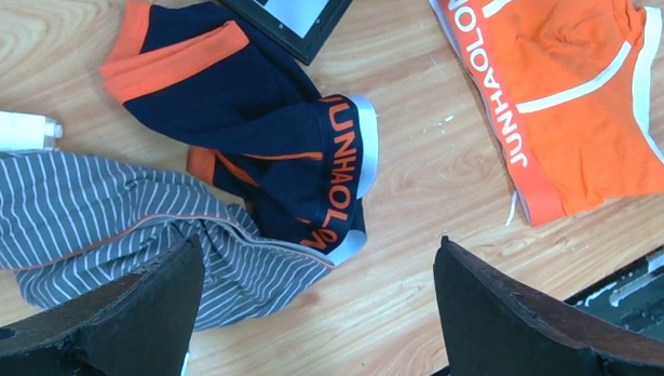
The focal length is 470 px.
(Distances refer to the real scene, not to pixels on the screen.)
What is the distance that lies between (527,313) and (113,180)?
0.891ft

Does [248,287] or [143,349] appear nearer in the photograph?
[143,349]

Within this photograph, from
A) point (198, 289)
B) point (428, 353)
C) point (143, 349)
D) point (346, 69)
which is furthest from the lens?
point (428, 353)

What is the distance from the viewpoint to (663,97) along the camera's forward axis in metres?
0.50

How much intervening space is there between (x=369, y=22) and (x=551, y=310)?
0.34m

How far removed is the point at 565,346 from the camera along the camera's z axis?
7.2cm

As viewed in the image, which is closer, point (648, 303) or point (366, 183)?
point (366, 183)

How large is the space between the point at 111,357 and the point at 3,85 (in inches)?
12.28

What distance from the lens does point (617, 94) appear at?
0.46 meters

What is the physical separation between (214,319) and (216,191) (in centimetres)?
9.5

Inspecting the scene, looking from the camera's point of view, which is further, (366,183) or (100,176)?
(366,183)

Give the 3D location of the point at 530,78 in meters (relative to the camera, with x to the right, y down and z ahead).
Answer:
(0.181, -0.100, 0.428)

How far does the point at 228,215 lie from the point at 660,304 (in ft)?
1.58

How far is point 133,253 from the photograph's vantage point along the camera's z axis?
0.971ft

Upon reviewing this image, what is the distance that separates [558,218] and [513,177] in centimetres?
7.2

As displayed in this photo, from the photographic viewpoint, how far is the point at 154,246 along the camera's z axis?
0.991 ft

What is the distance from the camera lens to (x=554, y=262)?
461 mm

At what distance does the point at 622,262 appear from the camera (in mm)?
489

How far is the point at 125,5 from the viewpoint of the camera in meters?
0.32

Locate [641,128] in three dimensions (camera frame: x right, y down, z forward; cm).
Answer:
(31.4, -6.1, 47.6)

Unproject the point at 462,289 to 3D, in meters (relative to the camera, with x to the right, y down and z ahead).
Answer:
(0.033, 0.026, 0.120)

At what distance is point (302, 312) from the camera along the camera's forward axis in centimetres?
38.4

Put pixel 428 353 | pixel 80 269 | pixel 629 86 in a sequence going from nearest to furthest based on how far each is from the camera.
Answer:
pixel 80 269, pixel 428 353, pixel 629 86
